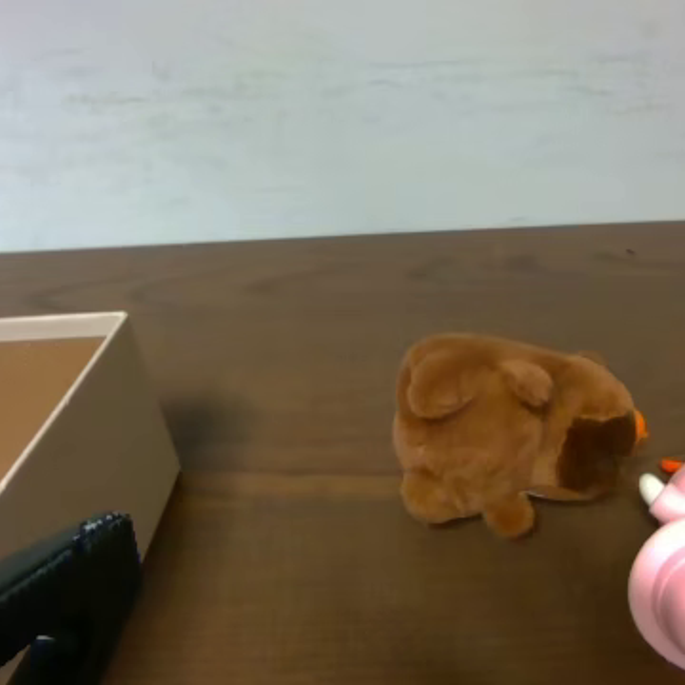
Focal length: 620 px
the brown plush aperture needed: 11 centimeters
